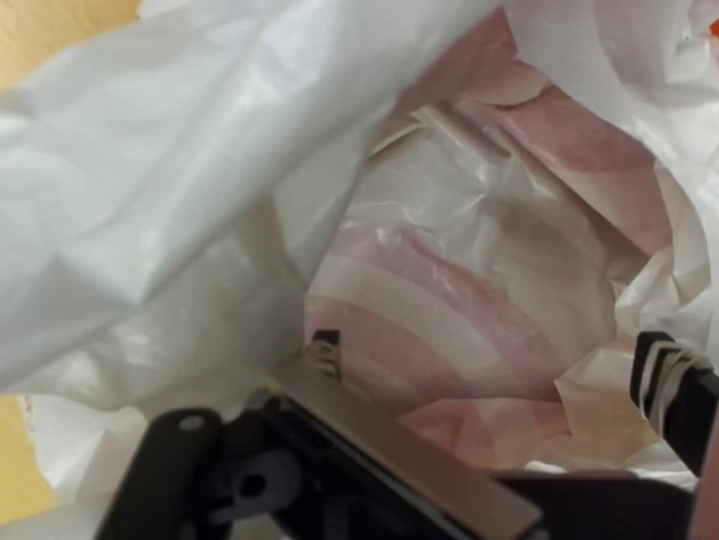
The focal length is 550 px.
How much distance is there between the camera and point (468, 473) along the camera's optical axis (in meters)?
0.08

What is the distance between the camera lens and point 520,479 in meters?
0.09

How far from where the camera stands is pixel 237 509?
0.11 m

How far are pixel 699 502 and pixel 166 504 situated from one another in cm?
7.6

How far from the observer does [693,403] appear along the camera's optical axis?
0.421 feet

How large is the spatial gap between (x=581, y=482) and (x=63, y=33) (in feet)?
0.79

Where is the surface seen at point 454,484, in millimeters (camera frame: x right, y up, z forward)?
(14, -31, 80)

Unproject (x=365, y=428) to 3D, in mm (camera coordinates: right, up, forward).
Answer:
(1, -28, 96)

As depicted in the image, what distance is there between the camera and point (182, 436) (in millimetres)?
100

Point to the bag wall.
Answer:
(203, 329)

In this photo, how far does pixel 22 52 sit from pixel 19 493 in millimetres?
228

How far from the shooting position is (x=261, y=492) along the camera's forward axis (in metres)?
0.11

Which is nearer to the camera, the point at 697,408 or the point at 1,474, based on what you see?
the point at 697,408

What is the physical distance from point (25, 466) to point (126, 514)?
0.886 ft

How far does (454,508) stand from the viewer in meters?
0.07

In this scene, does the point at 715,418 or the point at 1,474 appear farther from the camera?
the point at 1,474

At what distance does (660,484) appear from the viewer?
9.0cm
